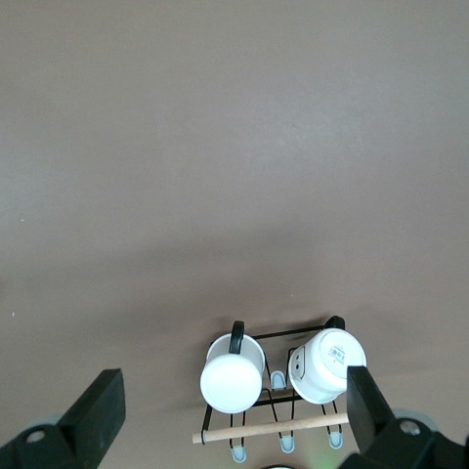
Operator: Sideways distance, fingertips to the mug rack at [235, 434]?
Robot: 2.1 cm to the left
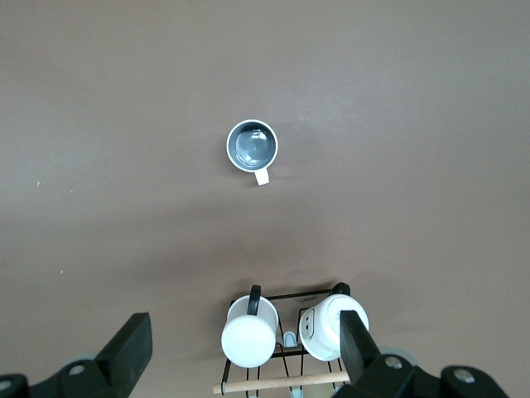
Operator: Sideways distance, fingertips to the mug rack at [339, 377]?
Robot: 12.6 cm to the right
